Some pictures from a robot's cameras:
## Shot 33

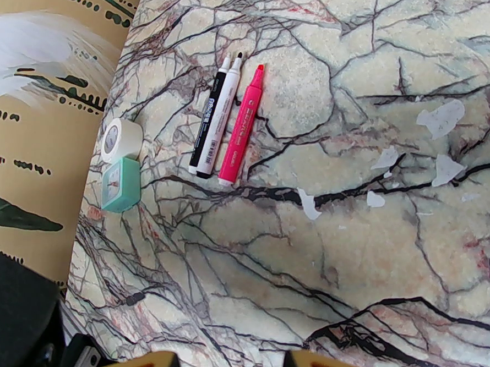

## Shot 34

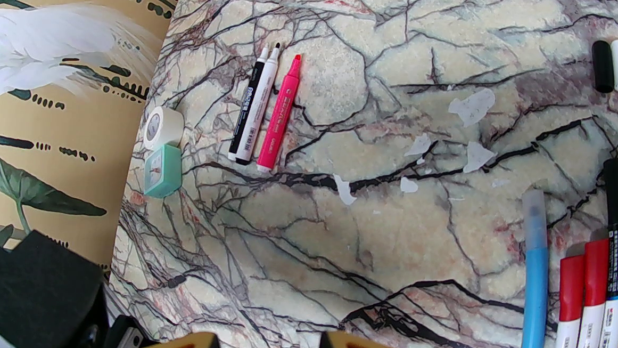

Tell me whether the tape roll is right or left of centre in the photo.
left
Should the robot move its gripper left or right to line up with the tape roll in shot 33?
left
